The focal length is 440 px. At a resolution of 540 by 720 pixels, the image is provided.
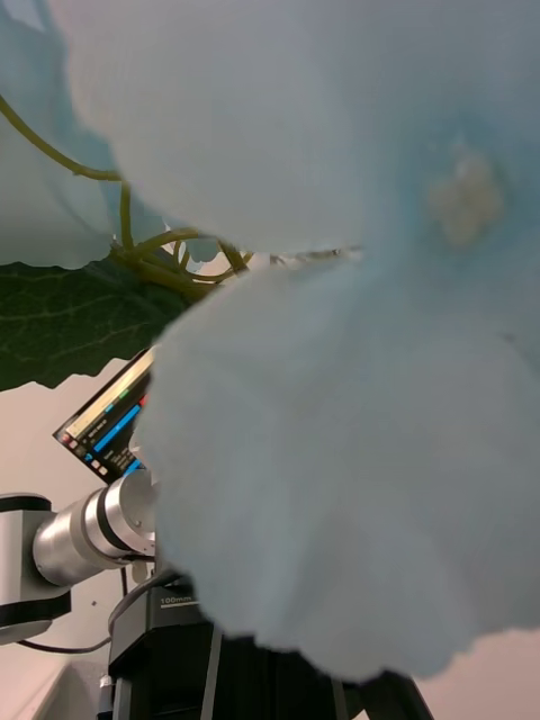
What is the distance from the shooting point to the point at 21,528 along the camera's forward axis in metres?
0.463

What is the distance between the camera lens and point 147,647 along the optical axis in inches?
7.03

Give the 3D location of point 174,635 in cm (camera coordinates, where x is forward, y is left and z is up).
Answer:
(17.7, 3.6, -11.0)

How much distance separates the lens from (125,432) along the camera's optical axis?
1.793 metres

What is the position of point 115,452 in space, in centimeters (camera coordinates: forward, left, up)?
(177.0, 59.7, -36.6)

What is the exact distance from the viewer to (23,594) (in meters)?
0.440

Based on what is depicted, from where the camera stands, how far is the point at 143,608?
0.184 meters

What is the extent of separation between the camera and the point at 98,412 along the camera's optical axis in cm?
179.5

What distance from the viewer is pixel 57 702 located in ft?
7.726

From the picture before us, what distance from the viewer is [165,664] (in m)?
0.181

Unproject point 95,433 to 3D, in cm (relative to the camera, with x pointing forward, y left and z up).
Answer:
(176.7, 67.7, -28.9)

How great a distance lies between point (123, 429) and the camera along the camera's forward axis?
1.794 meters
